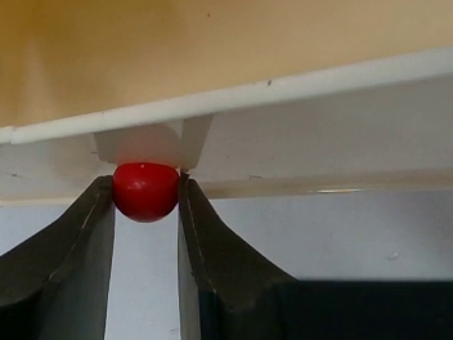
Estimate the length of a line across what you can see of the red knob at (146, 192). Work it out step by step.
Real span ≈ 1.6 cm
Endpoints: (113, 192), (176, 192)
Span in pixels = 176 − 113 = 63 px
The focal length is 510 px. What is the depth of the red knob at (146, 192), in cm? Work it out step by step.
Depth = focal length × real span ÷ span in pixels = 510 × 1.6 ÷ 63 = 13.0 cm
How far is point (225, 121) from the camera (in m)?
0.090
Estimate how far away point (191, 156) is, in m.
0.117
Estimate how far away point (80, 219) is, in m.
0.110
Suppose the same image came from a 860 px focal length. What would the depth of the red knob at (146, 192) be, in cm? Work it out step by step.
Depth = focal length × real span ÷ span in pixels = 860 × 1.6 ÷ 63 = 21.8 cm
